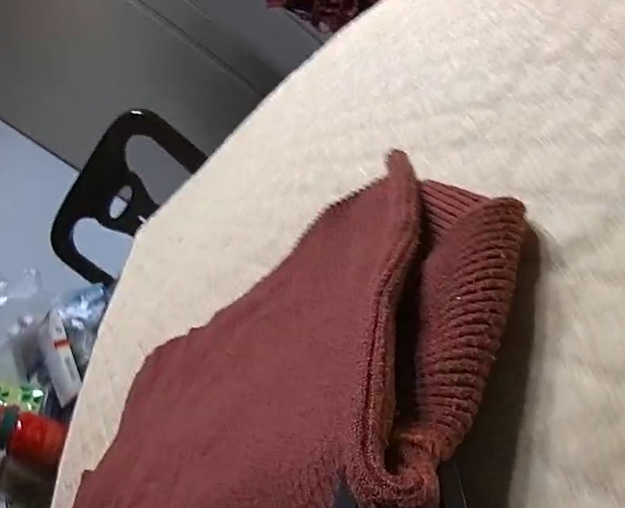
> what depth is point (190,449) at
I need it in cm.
24.0 centimeters
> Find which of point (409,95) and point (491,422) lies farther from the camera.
point (409,95)
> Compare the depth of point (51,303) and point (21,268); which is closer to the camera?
point (51,303)
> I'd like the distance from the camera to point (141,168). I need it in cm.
102.8 centimeters
